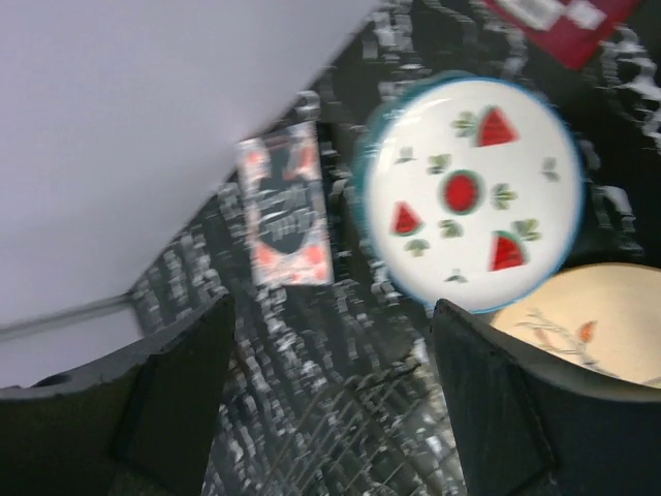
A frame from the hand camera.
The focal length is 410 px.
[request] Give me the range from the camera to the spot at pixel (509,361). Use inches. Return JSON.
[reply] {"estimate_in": 3.4}
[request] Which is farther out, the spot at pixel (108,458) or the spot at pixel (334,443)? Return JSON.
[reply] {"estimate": "spot at pixel (334,443)"}
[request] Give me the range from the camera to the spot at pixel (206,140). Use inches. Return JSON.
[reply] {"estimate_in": 20.6}
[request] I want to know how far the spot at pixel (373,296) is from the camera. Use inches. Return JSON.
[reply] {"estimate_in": 19.1}
